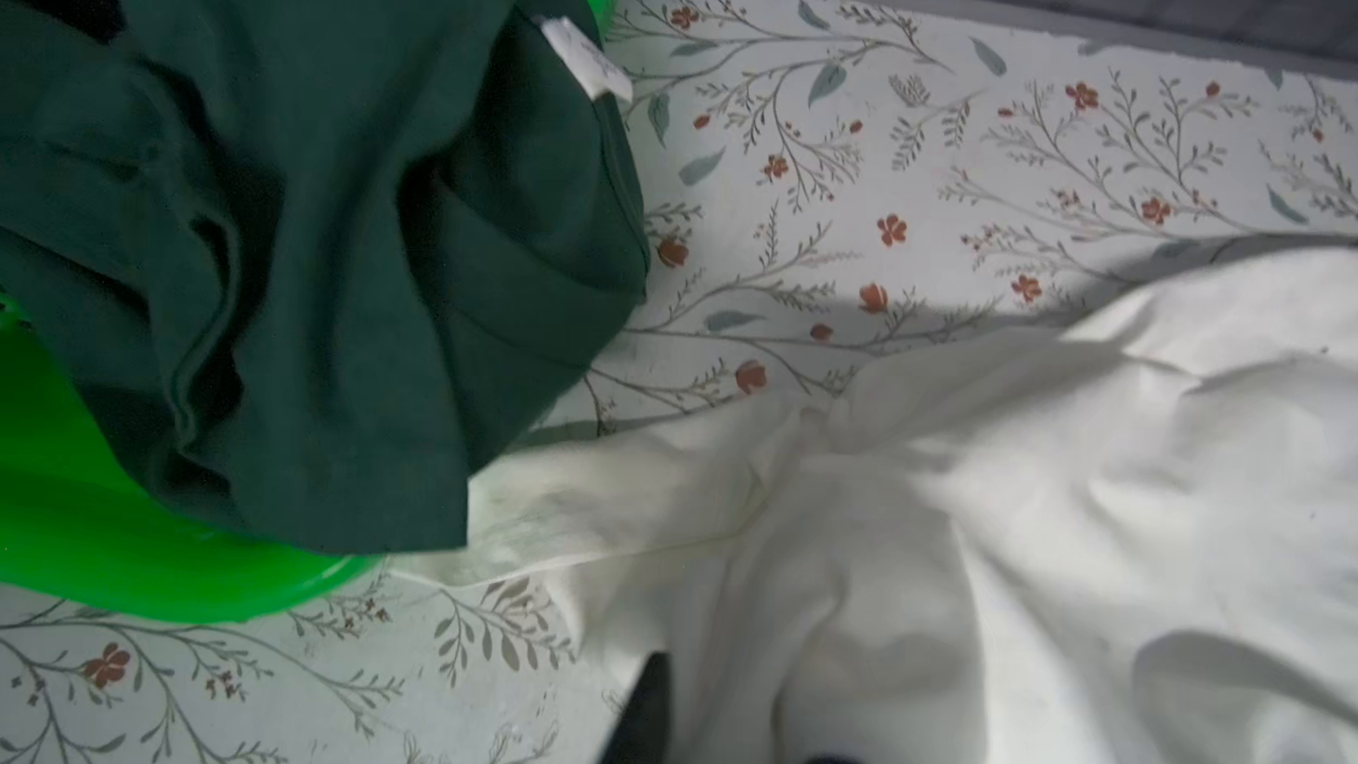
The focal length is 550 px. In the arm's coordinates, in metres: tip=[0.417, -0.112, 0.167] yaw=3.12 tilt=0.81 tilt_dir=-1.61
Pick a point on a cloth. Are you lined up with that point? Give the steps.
Cloth: pixel (301, 208)
Where the gripper would land if lowered vertically: (709, 625)
Offset right in the picture ≈ -0.101 m
Offset up in the picture ≈ 0.096 m
Picture right, in the arm's axes = (cos(yaw), sin(yaw)) = (cos(3.12), sin(3.12)) = (-1.000, 0.022)
Picture up, in the arm's axes = (-sin(yaw), cos(yaw)) = (-0.022, -1.000)
Move = offset right × picture right + offset up × picture up = -0.101 × (-1.000, 0.022) + 0.096 × (-0.022, -1.000) = (0.099, -0.098) m
Target = tip + move = (0.417, -0.112) + (0.099, -0.098) = (0.516, -0.210) m
Length of the move = √(0.099² + (-0.098)²) = 0.139 m
Lined up (within 0.02 m)? 0.139 ≥ 0.02, so no
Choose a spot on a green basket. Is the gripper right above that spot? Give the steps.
Green basket: pixel (72, 530)
Where the gripper would land if lowered vertically: (709, 625)
Offset right in the picture ≈ -0.179 m
Offset up in the picture ≈ 0.030 m
Picture right, in the arm's axes = (cos(yaw), sin(yaw)) = (cos(3.12), sin(3.12)) = (-1.000, 0.022)
Picture up, in the arm's axes = (-sin(yaw), cos(yaw)) = (-0.022, -1.000)
Move = offset right × picture right + offset up × picture up = -0.179 × (-1.000, 0.022) + 0.030 × (-0.022, -1.000) = (0.178, -0.034) m
Target = tip + move = (0.417, -0.112) + (0.178, -0.034) = (0.595, -0.146) m
Length of the move = √(0.178² + (-0.034)²) = 0.181 m
Lined up (within 0.02 m)? 0.181 ≥ 0.02, so no
